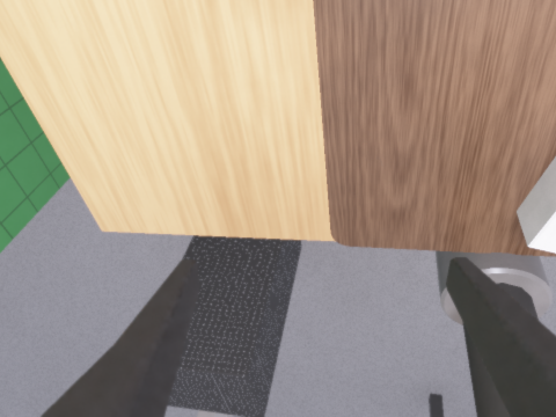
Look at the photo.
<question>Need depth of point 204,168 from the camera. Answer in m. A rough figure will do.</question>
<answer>Approx. 0.35 metres</answer>
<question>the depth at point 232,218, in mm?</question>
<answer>Approx. 386 millimetres</answer>
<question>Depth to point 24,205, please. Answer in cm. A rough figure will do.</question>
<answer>Approx. 48 centimetres</answer>
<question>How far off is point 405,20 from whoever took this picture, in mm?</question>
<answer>Approx. 243 millimetres</answer>
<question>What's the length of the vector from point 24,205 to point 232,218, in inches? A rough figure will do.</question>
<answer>Approx. 10 inches</answer>
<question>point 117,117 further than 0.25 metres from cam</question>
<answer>Yep</answer>
